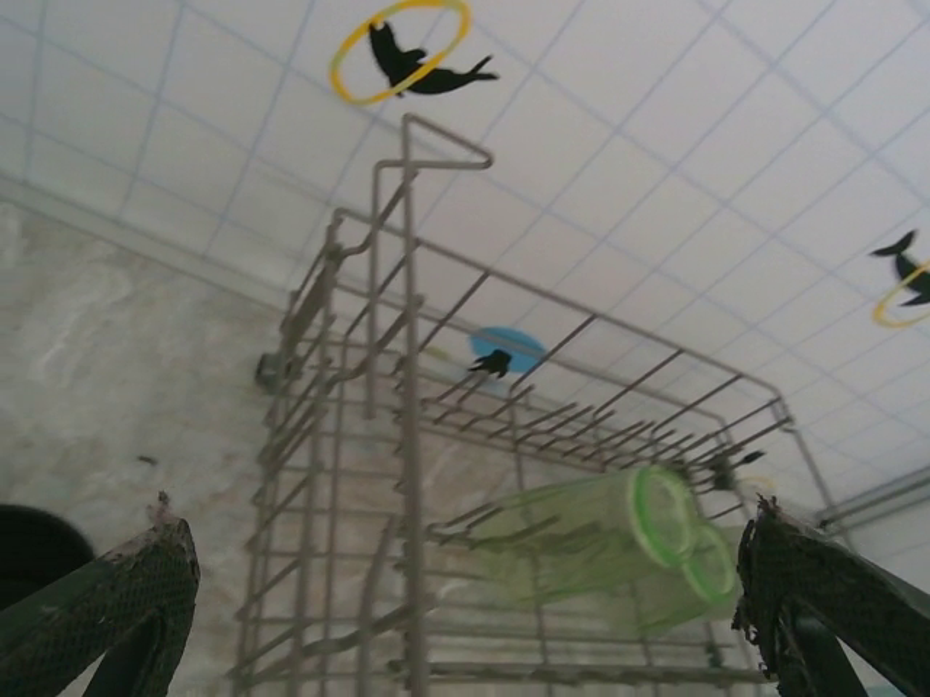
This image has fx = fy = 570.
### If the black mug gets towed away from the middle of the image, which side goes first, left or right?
left

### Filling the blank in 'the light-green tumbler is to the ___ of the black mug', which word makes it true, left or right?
right

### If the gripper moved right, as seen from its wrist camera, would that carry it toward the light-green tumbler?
yes

